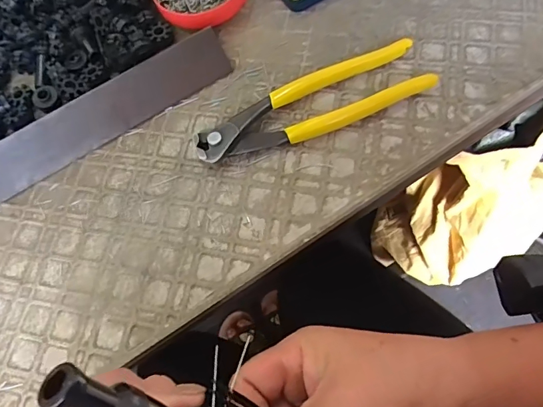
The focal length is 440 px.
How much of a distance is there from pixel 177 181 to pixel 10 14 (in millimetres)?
205

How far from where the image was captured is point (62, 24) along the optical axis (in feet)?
1.164

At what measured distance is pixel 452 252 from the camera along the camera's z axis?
827 mm

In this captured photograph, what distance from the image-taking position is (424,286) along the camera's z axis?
0.902m

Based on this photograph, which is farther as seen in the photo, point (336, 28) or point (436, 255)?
point (436, 255)

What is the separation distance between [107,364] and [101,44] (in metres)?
0.242

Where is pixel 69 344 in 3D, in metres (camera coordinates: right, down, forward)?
(-0.124, 0.086, 0.270)

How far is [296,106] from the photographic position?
315 millimetres

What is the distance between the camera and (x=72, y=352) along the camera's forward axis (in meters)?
0.268

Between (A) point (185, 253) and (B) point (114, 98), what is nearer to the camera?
(A) point (185, 253)

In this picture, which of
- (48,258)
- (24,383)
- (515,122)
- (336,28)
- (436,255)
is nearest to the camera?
(24,383)

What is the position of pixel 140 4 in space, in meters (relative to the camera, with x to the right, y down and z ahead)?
(-0.103, -0.156, 0.347)

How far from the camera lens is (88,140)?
1.044 ft

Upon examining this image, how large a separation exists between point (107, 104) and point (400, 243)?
0.749 m

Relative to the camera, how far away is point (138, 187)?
1.002 feet

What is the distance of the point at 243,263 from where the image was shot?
0.274 meters

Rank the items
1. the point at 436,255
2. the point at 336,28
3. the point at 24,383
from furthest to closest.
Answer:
the point at 436,255, the point at 336,28, the point at 24,383

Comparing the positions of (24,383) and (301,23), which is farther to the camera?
(301,23)

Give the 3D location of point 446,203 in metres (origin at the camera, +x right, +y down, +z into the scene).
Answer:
(0.314, -0.001, 0.792)

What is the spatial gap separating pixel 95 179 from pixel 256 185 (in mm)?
116

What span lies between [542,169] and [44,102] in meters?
0.909

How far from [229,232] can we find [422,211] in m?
0.633

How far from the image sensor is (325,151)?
298 mm
